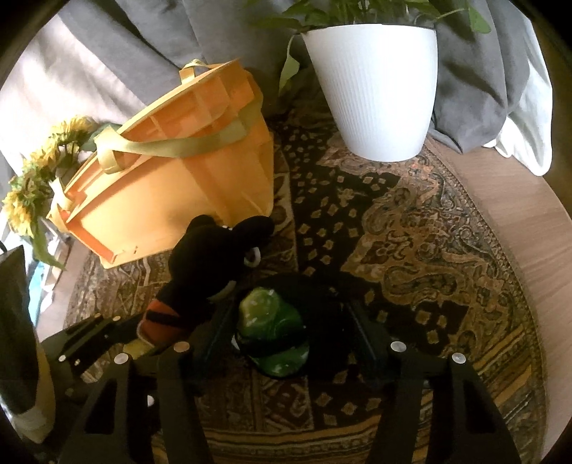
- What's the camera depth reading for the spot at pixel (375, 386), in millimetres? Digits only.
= 61
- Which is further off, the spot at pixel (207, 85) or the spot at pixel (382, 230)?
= spot at pixel (382, 230)
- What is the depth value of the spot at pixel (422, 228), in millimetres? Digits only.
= 164
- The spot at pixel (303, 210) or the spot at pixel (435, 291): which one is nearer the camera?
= spot at pixel (435, 291)
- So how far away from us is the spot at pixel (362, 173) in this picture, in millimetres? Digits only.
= 221
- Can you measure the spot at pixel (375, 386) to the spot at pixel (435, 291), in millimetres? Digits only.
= 106
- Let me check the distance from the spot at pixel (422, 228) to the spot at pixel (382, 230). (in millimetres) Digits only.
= 37
